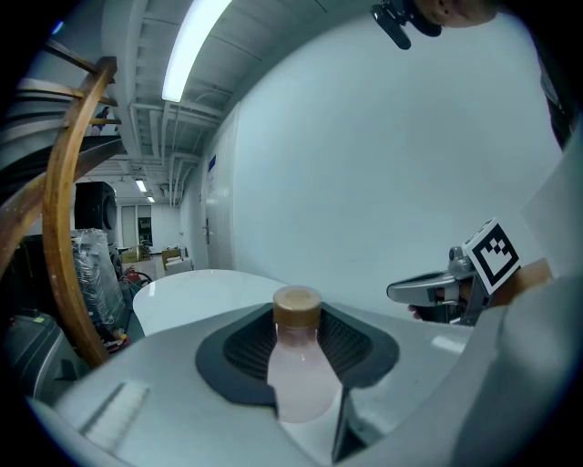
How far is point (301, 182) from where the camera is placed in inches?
20.26

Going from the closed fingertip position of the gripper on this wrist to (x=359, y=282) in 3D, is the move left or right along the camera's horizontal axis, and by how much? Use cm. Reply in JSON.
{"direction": "right", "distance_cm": 19.8}

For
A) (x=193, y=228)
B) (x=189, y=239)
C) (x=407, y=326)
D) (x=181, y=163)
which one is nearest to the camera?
(x=407, y=326)

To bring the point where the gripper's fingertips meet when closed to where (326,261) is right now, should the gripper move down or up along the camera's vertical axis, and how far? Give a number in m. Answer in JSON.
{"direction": "down", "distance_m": 0.037}

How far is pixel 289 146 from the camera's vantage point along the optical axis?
543mm

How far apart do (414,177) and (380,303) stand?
1.201 ft

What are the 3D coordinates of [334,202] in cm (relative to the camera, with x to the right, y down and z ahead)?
(13.5, -11.1, 43.4)

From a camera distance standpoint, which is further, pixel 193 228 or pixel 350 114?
pixel 193 228

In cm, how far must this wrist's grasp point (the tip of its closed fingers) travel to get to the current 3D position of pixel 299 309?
3.8

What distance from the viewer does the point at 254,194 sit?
73.9 centimetres

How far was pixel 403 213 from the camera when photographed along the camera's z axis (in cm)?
30.3

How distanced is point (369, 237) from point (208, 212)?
1640 millimetres

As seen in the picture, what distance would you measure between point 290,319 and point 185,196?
396.0 centimetres

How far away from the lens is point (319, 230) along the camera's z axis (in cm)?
48.3

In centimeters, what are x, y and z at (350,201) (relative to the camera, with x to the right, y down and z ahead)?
(17.4, -10.7, 39.9)

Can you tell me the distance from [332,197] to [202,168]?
195.5 centimetres

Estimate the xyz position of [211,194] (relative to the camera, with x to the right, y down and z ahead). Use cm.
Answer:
(-86.7, -43.6, 130.6)

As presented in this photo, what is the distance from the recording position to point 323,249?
1.563 ft

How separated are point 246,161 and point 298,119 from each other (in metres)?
0.434

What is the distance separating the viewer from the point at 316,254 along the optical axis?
49.9 cm

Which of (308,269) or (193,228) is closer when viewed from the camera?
(308,269)

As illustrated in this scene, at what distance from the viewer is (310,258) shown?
52.0 cm

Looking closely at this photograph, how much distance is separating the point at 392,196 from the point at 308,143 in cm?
36.4

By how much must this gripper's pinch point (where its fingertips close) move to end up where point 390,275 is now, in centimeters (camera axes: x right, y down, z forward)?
(26.4, 6.0, 22.3)

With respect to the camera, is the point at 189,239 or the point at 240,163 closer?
the point at 240,163

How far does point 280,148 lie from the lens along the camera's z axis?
0.580 meters

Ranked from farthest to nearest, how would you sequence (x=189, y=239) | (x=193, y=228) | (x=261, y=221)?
(x=189, y=239), (x=193, y=228), (x=261, y=221)
